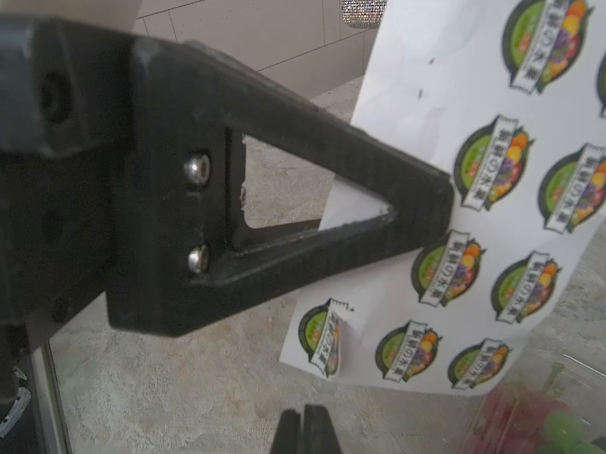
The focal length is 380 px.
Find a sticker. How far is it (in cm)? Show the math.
Pixel: (546, 24)
Edges: (507, 21), (580, 49)
Apparent span = √((580 − 507)² + (49 − 21)²) = 78 px
Physical span ≈ 1.8 cm
Depth = focal length × physical span ÷ apparent span = 380 × 1.8 ÷ 78 = 8.8 cm
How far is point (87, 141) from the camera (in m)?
0.07
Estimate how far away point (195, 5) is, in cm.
56.0
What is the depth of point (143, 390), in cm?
33.6
